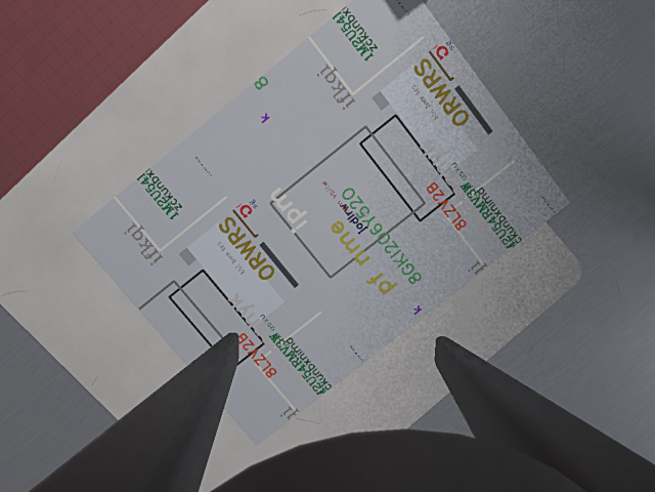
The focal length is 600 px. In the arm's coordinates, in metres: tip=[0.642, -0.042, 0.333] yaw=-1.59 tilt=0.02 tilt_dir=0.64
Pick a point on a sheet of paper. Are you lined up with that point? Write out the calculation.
Sheet of paper: at (324, 208)
Where the gripper would land: (323, 237)
Error right in the image ≈ 0.000 m
Error up in the image ≈ 0.021 m
Image right, in the arm's axes = (cos(yaw), sin(yaw)) = (cos(-1.59), sin(-1.59)) = (-0.019, -1.000)
Image up, in the arm's axes = (-sin(yaw), cos(yaw)) = (1.000, -0.019)
Move = error right × image right + error up × image up = 0.000 × (-0.019, -1.000) + 0.021 × (1.000, -0.019) = (0.021, 0.000) m
New position = tip + move = (0.642, -0.042) + (0.021, 0.000) = (0.663, -0.042) m
Length of the move = √(0.021² + 0.000²) = 0.021 m
Lined up (within 0.02 m)? 0.021 ≥ 0.02, so no
